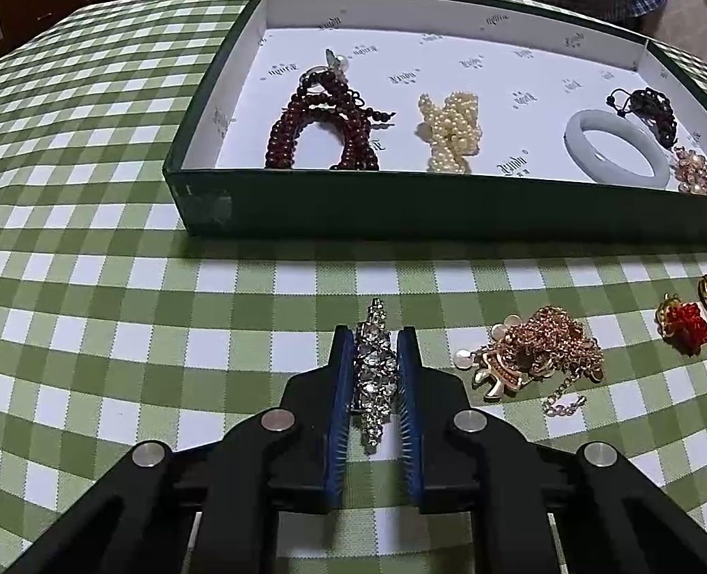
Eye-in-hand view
Input: Depth reading at point column 88, row 103? Reply in plain English.
Output: That's 0.209m.
Input: Depth reading at point column 589, row 80? Reply in plain English.
Output: That's 0.252m.
Input: Depth reading at point column 598, row 371? Reply in plain English.
Output: That's 0.131m.
Input: Depth reading at point column 537, row 206? Reply in plain English.
Output: That's 0.141m.
Input: Depth reading at point column 500, row 412? Reply in plain English.
Output: That's 0.125m.
Input: Depth reading at point column 480, row 180? Reply in plain English.
Output: That's 0.130m.
Input: What's the z-distance of point column 678, row 69 from the camera? Reply in plain English.
Output: It's about 0.227m away.
Input: How far do you reckon point column 598, row 371 is from point column 678, row 69? Reply in plain English.
Output: It's about 0.281m.
